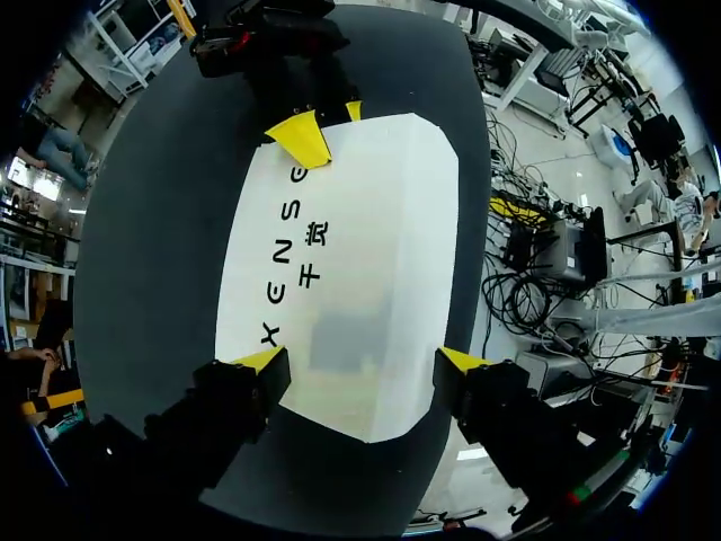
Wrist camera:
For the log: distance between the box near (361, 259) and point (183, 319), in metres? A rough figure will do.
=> 0.22
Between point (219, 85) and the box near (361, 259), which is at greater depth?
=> point (219, 85)
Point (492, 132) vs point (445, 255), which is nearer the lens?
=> point (445, 255)
